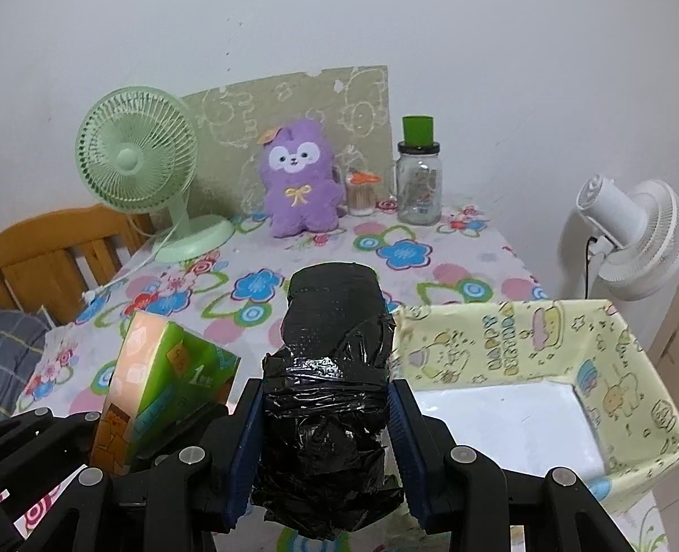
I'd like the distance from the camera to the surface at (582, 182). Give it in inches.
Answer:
26.5
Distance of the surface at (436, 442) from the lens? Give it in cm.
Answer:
8.1
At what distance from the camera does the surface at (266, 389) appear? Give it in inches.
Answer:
4.2
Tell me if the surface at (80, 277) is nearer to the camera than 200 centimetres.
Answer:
yes
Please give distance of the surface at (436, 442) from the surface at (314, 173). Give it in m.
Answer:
0.552
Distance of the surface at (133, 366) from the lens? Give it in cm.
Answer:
10.5
